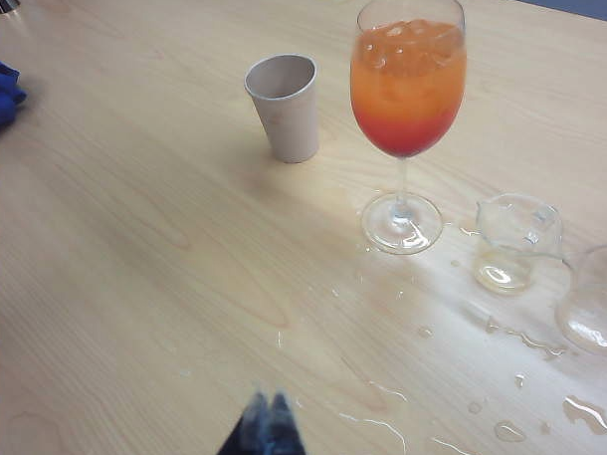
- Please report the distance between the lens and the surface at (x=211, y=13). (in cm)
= 75.8
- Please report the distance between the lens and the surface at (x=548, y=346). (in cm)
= 33.7
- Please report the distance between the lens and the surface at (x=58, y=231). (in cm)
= 49.4
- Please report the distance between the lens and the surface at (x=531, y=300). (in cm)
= 36.2
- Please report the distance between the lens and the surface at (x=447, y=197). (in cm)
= 44.1
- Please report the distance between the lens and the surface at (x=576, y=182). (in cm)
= 42.7
